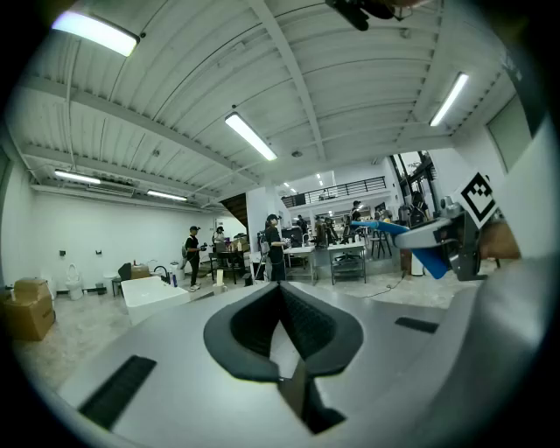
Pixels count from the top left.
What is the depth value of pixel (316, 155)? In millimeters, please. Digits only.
2855
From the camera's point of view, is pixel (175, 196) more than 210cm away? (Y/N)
Y
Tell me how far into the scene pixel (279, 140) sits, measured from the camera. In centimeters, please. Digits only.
225.4
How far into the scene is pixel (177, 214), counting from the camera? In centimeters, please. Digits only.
411.0
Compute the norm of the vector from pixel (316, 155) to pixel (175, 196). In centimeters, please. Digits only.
386.3
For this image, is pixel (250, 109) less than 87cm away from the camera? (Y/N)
N
